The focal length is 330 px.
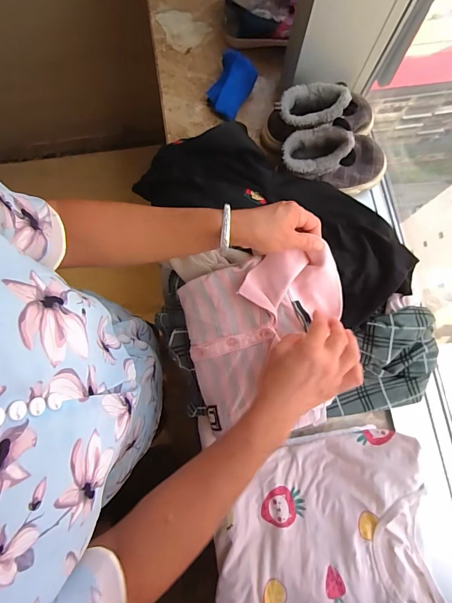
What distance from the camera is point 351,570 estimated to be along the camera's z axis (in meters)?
0.470

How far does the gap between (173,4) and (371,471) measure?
3.807 feet

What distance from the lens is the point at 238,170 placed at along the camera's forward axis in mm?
592

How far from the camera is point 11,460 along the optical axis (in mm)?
219

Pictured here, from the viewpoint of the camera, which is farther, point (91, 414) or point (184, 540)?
point (184, 540)

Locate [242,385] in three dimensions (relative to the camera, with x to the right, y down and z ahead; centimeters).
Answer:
(2.2, 11.0, 44.6)

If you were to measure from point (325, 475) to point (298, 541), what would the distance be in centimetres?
9.4

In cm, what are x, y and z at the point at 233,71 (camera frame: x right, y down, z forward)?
(1.6, -48.2, 68.6)

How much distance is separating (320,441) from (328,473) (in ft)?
0.144

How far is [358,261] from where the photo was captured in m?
0.528

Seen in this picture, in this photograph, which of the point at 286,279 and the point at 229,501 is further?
the point at 286,279

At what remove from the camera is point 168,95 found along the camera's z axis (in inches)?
28.41

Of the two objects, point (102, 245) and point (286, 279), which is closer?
point (102, 245)

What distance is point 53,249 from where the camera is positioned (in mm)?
367

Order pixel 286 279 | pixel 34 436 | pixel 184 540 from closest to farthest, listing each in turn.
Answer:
pixel 34 436, pixel 184 540, pixel 286 279

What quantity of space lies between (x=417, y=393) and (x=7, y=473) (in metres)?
0.554

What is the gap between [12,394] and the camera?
23.6 cm

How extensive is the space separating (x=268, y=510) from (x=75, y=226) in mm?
465

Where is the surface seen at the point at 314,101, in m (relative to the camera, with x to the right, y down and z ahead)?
(0.161, -0.366, 0.600)

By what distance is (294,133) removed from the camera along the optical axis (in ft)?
1.863

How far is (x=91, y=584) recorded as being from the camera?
286 mm

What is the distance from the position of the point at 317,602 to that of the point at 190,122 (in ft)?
2.739

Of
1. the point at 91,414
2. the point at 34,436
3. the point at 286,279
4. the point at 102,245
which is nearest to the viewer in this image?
the point at 34,436
